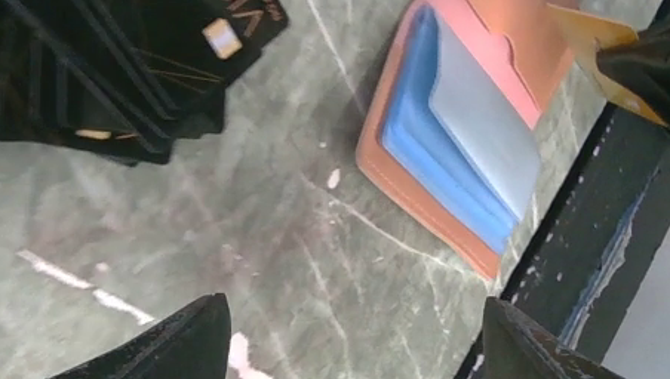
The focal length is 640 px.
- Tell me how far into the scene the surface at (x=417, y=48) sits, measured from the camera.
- Around 28 cm
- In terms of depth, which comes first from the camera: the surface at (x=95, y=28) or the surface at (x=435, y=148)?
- The surface at (x=95, y=28)
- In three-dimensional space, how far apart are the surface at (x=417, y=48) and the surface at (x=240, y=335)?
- Around 14 cm
